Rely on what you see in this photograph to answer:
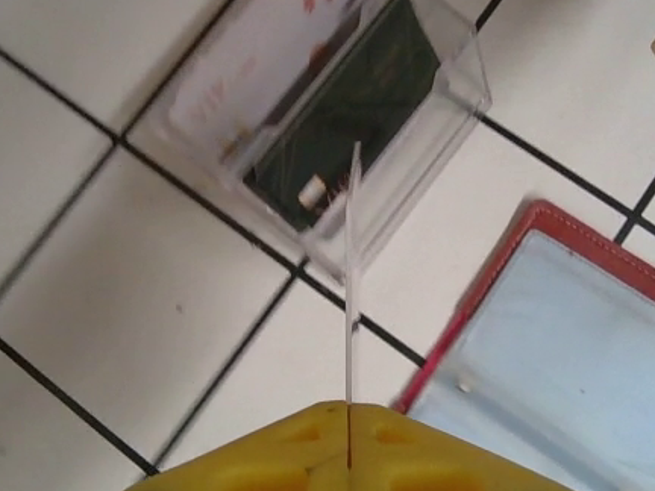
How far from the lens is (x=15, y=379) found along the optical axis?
0.256m

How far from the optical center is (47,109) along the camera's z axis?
0.271 meters

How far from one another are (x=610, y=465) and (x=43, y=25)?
0.308 meters

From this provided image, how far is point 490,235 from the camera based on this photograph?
0.814 feet

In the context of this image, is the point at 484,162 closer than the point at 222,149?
No

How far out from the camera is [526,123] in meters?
0.253

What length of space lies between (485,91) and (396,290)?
0.094 m

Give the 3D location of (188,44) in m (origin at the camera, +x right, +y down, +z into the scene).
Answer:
(-0.063, -0.092, 0.270)

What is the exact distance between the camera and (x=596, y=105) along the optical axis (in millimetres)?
252

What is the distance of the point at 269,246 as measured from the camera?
0.255 meters

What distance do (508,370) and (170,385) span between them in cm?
13.7

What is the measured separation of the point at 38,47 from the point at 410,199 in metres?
0.186

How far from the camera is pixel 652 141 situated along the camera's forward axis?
9.75 inches

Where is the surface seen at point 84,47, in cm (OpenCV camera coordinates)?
(-11.3, -9.2, 27.4)

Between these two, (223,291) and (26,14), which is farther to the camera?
(26,14)

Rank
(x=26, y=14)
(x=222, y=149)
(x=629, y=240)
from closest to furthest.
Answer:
(x=222, y=149)
(x=629, y=240)
(x=26, y=14)

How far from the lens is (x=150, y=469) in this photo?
247mm
